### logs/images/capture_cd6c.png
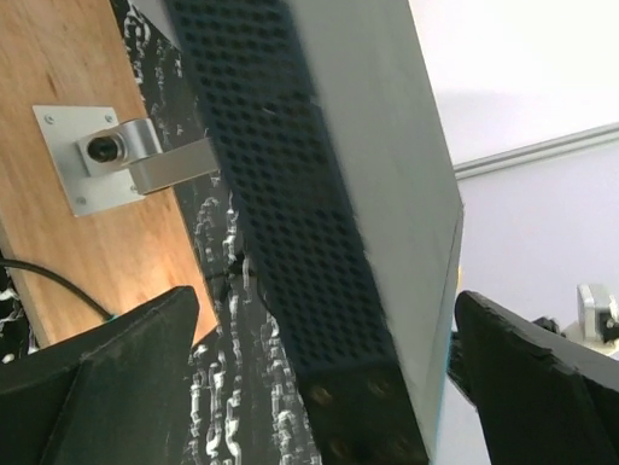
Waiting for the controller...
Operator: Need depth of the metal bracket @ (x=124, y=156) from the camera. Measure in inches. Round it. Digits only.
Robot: 17
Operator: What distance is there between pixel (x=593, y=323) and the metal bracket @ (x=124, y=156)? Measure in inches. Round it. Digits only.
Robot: 17
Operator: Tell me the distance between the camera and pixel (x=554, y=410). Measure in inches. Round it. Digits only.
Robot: 3
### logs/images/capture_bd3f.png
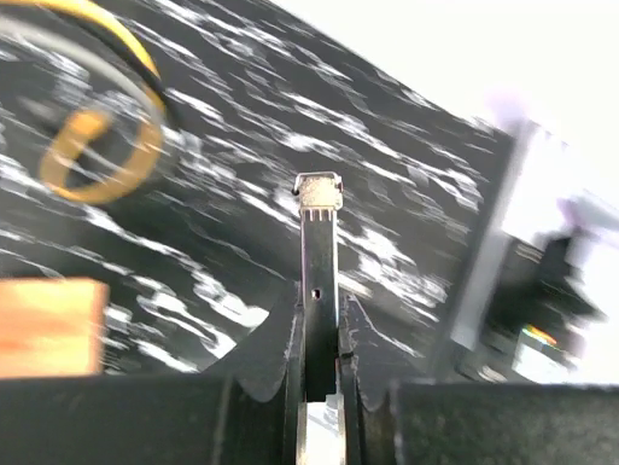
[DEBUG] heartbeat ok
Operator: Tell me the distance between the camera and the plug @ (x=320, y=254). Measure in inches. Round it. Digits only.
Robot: 5
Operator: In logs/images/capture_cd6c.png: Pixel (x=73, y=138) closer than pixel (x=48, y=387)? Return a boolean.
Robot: False
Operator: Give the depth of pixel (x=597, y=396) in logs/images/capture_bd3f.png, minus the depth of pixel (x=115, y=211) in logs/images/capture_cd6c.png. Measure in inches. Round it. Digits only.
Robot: -17
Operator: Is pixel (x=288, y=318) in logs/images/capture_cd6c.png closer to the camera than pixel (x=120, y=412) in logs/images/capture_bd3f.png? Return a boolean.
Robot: False
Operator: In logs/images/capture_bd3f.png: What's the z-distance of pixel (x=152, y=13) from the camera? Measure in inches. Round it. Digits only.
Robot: 24
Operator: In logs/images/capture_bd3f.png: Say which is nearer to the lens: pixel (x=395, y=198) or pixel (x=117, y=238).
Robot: pixel (x=117, y=238)
